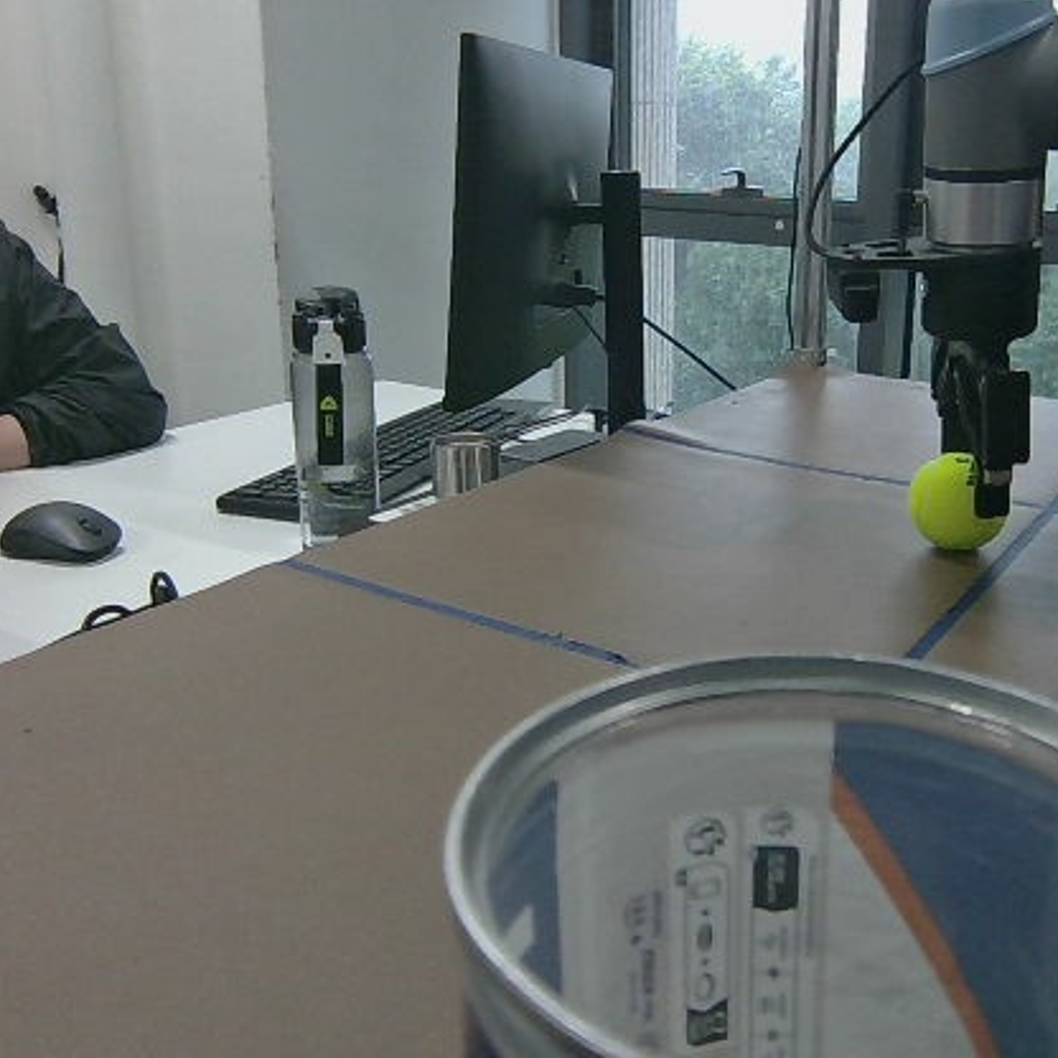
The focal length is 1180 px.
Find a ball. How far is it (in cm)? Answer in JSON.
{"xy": [942, 487], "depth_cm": 78.9}
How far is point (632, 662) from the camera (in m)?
0.63
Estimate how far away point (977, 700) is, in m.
0.16
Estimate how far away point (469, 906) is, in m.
0.11
